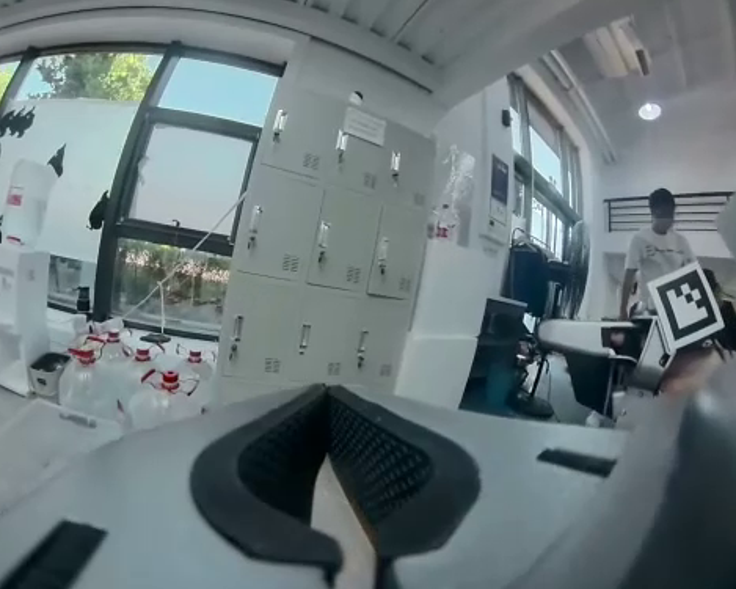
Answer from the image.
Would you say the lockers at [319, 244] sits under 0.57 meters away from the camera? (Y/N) N
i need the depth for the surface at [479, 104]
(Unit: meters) 1.970 meters
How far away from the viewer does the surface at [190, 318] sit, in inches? 54.5 inches
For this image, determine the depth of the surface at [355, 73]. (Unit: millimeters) 1352 millimeters
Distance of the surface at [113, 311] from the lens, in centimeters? 110.4 centimeters
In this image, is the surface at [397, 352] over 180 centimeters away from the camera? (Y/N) N
